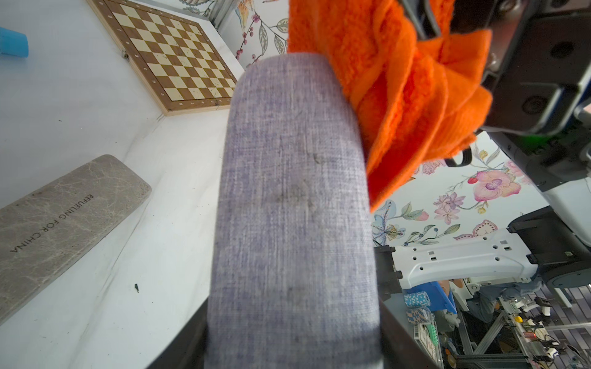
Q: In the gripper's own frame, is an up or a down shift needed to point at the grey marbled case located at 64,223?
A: down
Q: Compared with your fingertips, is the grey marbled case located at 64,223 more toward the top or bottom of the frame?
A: top
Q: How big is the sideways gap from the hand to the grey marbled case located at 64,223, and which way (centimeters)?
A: 21.6 centimeters to the left
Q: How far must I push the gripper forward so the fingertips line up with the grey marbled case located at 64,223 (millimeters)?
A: approx. 95 millimeters
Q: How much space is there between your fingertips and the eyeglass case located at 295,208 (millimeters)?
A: approx. 48 millimeters
